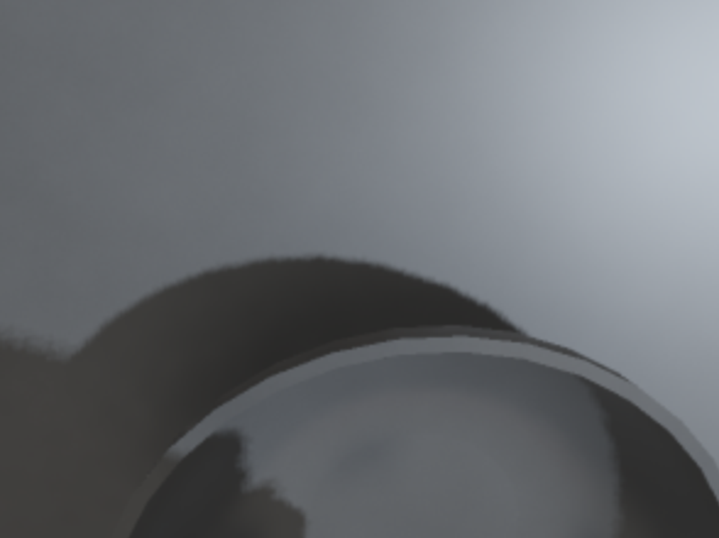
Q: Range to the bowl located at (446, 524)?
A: ~8.0 in
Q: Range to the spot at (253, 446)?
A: ~7.3 in
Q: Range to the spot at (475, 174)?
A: ~7.0 in
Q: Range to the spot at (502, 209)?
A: ~7.1 in
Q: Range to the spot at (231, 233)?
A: ~7.1 in
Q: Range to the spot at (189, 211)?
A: ~7.1 in
